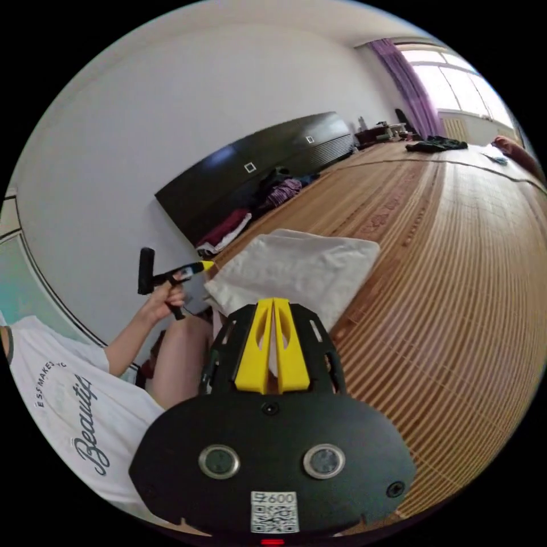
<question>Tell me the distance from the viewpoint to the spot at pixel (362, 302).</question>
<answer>25 cm.</answer>
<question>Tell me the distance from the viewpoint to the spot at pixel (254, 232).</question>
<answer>79 cm.</answer>
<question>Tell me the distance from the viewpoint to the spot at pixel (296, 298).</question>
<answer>29 cm.</answer>
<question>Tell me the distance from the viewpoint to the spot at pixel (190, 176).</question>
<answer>103 cm.</answer>
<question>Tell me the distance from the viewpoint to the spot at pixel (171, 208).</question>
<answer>107 cm.</answer>
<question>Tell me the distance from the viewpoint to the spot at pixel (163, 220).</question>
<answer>114 cm.</answer>
